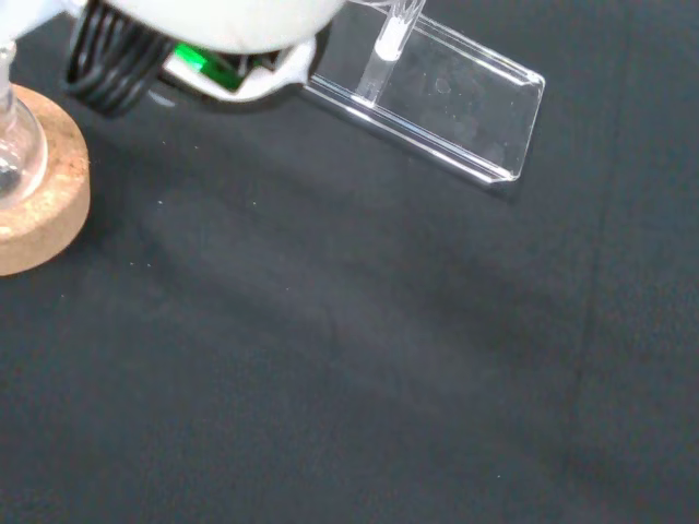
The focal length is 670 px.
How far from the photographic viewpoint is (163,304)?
282mm

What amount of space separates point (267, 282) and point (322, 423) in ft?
0.224

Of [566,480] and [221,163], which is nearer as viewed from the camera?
[566,480]

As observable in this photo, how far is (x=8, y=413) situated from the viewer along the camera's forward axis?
0.243 m

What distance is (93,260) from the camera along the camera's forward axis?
11.09 inches

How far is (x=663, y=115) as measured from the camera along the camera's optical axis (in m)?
0.463

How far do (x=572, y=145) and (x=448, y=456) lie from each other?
22.3cm

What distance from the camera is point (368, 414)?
11.29 inches

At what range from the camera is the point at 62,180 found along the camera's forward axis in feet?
0.873

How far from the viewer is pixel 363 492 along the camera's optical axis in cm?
27.0

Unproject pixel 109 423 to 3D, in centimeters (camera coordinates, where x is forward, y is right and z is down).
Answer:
(25.2, -9.1, 6.0)

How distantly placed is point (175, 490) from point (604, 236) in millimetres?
271

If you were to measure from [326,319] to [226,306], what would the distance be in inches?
1.77

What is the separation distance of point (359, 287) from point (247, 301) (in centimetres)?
5.5

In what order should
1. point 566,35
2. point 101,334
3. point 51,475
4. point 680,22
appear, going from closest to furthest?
point 51,475
point 101,334
point 566,35
point 680,22

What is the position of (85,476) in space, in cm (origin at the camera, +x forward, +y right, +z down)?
(24.1, -9.5, 7.7)

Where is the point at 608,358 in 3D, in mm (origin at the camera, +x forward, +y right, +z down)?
(344, 131, 49)

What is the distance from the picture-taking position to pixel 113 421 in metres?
0.253

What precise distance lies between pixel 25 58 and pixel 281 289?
0.165m

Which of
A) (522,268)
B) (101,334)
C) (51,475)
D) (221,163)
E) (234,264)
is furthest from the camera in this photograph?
(522,268)

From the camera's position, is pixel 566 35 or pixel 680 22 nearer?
pixel 566 35

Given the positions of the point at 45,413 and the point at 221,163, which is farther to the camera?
the point at 221,163

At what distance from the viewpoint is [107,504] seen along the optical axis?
0.239 meters
